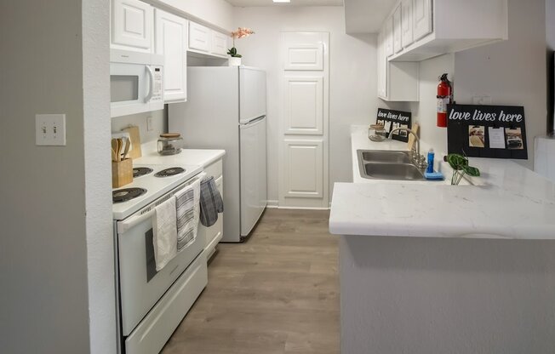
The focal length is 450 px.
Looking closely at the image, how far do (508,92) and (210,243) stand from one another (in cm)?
236

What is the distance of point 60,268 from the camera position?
178 centimetres

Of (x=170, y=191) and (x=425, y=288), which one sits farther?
(x=170, y=191)

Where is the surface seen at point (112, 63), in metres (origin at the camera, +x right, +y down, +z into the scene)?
(-0.82, -0.56, 2.23)

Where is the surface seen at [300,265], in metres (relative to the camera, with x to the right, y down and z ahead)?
(0.19, 0.72, 3.66)

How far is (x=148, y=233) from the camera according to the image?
7.25 ft

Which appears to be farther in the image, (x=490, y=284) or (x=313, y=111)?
(x=313, y=111)

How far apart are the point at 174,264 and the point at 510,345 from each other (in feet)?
5.77

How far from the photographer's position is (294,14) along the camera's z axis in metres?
5.13

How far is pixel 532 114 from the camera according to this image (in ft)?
8.59

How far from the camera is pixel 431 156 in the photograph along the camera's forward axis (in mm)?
2498

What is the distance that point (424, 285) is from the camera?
54.2 inches

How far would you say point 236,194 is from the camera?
4.13 m

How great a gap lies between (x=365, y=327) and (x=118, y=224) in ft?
3.70

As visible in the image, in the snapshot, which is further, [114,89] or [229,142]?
[229,142]

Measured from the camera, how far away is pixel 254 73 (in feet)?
14.6

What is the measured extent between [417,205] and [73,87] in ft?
4.31

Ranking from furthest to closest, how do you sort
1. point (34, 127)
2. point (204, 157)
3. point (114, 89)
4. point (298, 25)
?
point (298, 25)
point (204, 157)
point (114, 89)
point (34, 127)

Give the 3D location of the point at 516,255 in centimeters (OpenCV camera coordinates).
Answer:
(70, 23, 133)

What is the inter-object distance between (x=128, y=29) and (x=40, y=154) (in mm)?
1140

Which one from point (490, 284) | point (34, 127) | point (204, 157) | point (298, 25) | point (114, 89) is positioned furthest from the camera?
point (298, 25)

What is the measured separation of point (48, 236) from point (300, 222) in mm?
3336

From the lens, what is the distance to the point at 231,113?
13.1 ft
